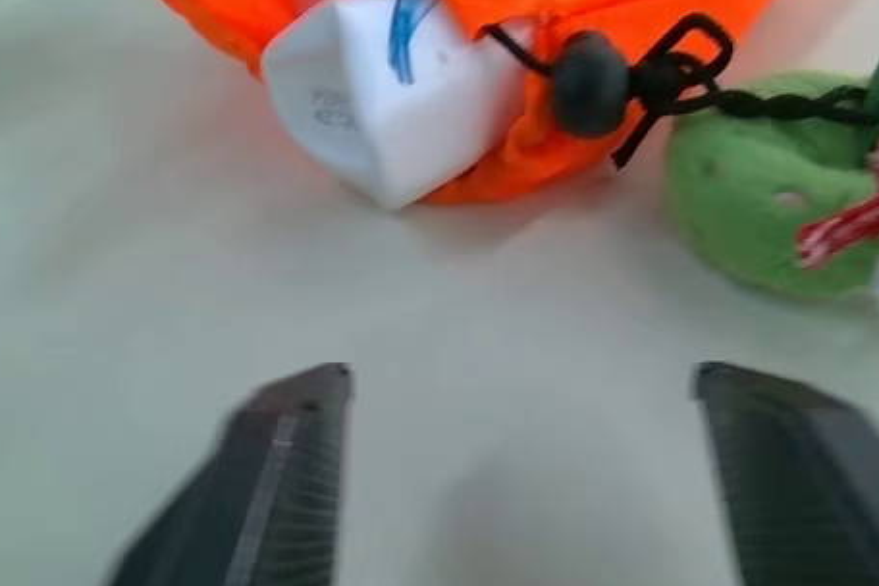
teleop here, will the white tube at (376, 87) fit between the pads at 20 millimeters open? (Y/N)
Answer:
N
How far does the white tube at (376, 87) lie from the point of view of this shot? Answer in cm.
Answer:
approximately 14.3 centimeters
